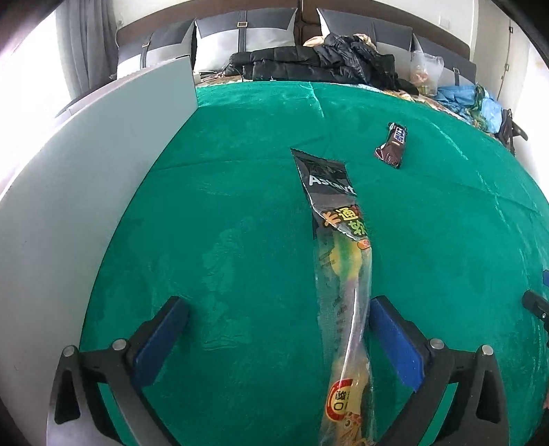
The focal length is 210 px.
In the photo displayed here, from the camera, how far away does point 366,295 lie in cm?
10.0

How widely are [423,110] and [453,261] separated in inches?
16.97

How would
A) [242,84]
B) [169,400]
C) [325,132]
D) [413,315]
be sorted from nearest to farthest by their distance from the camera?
[169,400], [413,315], [325,132], [242,84]

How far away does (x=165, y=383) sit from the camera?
8.0cm

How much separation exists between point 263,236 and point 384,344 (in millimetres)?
98

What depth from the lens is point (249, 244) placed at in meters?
0.14

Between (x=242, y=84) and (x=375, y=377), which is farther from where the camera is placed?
(x=242, y=84)

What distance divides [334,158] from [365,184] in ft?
0.14

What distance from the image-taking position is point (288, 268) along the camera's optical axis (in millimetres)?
125

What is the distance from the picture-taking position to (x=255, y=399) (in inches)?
3.06

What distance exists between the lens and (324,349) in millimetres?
93

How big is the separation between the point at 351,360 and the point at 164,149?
0.27m

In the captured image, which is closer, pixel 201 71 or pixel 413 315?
pixel 413 315

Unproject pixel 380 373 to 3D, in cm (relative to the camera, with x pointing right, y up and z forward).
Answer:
(5.6, -7.9, 8.1)

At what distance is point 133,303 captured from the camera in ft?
0.36

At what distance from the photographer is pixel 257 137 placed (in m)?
0.23

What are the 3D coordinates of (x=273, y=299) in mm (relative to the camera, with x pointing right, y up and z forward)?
(-1, -42, 113)

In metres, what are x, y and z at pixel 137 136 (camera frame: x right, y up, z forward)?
(-0.134, 0.087, 0.166)

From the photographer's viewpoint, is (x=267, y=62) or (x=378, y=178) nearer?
(x=378, y=178)

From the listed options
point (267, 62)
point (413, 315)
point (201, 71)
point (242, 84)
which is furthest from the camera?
point (201, 71)

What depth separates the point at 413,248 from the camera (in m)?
0.13

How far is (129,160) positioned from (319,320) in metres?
0.20

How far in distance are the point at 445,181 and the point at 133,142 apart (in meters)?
0.33
